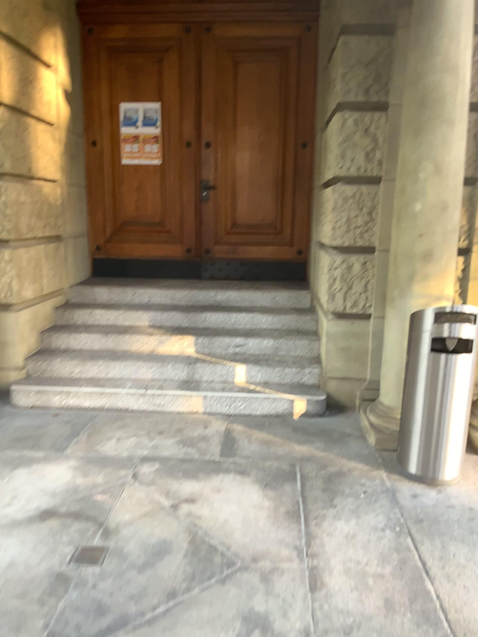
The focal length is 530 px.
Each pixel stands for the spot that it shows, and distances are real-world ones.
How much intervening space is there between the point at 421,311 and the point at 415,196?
79 cm

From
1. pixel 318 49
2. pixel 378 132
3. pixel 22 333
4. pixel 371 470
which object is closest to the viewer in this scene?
pixel 371 470

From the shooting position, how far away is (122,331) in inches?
185

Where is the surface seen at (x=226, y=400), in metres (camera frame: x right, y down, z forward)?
(-0.09, 0.69, 4.05)

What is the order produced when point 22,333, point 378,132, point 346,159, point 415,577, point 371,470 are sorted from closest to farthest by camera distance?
point 415,577
point 371,470
point 378,132
point 346,159
point 22,333

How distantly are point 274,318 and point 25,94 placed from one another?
9.08 ft

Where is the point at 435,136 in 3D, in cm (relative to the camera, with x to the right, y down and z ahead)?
(120, -106, 320)

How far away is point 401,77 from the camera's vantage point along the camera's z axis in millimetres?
3340

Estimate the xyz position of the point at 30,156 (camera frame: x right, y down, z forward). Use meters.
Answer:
(-1.71, -1.27, 4.32)

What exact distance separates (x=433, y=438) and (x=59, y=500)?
2076 millimetres

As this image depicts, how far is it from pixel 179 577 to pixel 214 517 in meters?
0.46

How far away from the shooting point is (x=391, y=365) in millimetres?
3547

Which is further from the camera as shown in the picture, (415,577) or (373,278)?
(373,278)

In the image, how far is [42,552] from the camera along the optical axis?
235 centimetres

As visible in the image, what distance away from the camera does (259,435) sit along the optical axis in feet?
11.8

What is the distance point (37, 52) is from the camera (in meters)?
4.40

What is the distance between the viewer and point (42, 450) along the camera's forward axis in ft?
10.9

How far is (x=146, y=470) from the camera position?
122 inches

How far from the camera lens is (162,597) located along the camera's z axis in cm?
210

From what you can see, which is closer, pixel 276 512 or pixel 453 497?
pixel 276 512

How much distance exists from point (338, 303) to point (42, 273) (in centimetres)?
256

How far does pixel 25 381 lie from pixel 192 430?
1514 mm

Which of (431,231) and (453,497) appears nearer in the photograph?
(453,497)
